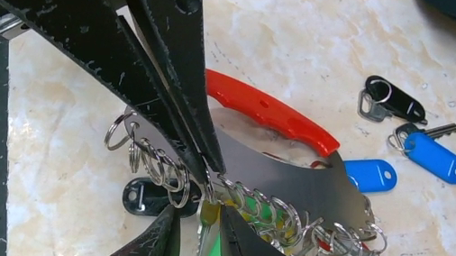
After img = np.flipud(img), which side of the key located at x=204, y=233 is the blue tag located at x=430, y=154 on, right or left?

right

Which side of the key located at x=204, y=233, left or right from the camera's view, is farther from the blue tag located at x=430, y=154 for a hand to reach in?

left

